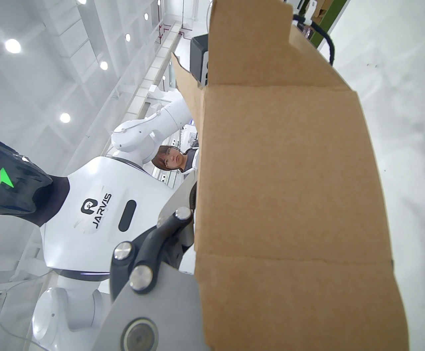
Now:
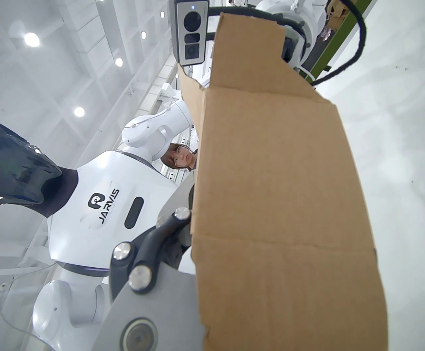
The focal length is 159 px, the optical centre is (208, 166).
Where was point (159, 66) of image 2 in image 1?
[145, 68]
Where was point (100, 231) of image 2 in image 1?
[95, 236]
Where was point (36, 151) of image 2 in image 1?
[24, 159]
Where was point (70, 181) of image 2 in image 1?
[61, 189]
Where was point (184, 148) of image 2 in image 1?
[174, 149]
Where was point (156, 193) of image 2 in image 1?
[148, 196]
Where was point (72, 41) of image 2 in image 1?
[54, 46]
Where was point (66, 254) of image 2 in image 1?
[62, 260]
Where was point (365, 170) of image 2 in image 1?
hidden
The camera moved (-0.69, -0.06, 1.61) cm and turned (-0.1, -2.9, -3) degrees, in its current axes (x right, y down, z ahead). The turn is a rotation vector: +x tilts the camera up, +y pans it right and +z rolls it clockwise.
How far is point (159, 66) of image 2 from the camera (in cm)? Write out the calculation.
Same point in image 1: (145, 68)
Lens distortion: small
Without the rotation = (145, 68) rotated by (0.1, 2.9, 3) degrees = (159, 66)
Shift in x = 159 - 159 = 0 px, too small to triangulate
Estimated depth ≈ 586.0 cm
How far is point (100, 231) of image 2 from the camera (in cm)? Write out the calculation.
Same point in image 1: (95, 236)
Lens distortion: too large to triangulate
Estimated depth ≈ 29.9 cm
